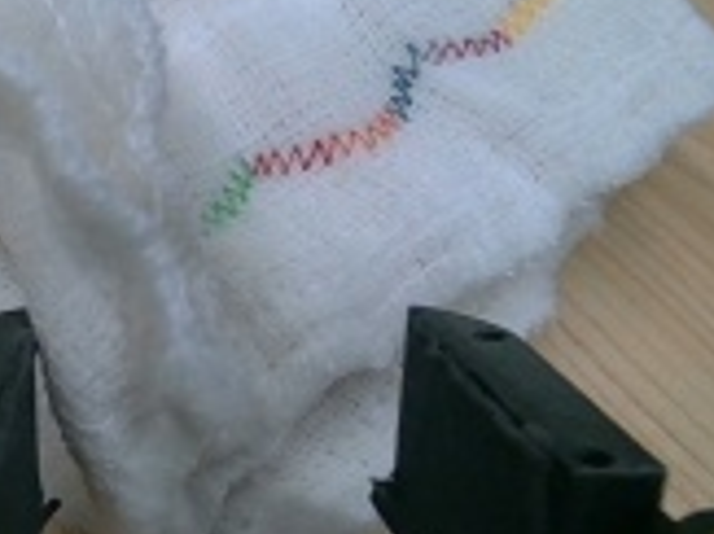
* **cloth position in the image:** (x=269, y=32)
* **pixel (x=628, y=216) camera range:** 17.1 cm
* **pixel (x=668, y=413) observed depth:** 15.5 cm
